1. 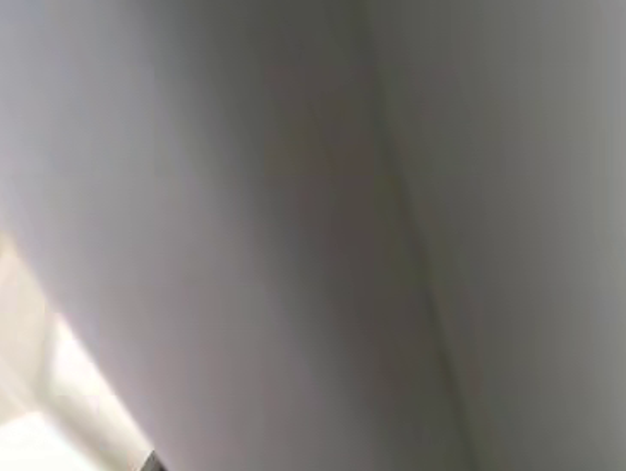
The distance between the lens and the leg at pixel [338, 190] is 5 cm.
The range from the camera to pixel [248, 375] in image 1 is 6 cm.
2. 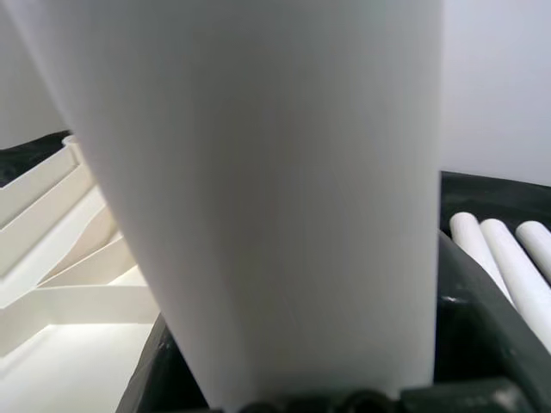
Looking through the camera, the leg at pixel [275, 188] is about 5 cm away.
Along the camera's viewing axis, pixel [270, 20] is 4 cm out.
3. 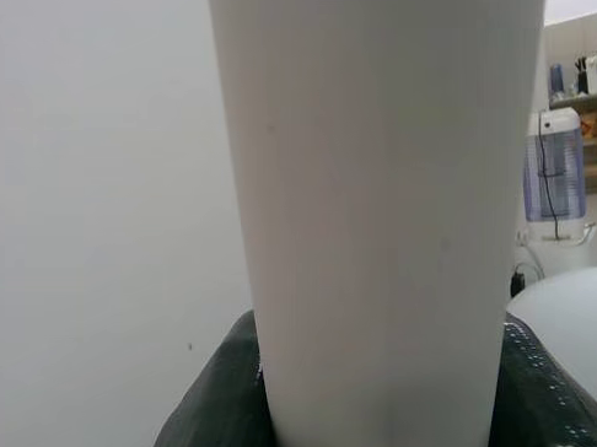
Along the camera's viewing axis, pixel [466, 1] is 5 cm out.
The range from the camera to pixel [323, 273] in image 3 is 5 cm.
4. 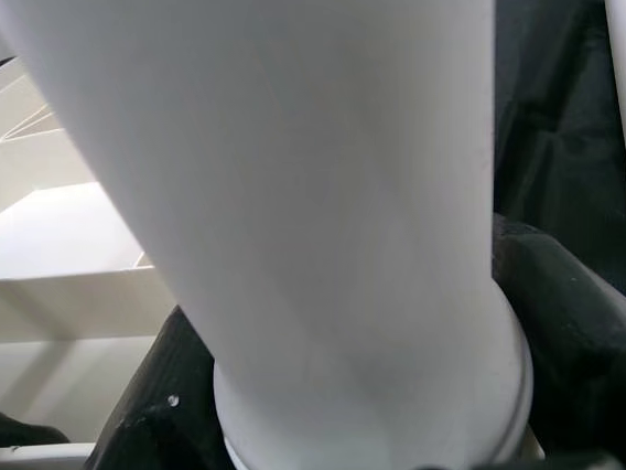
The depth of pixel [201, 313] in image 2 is 6 cm.
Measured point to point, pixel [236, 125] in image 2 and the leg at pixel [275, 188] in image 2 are 1 cm apart.
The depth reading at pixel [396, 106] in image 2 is 5 cm.
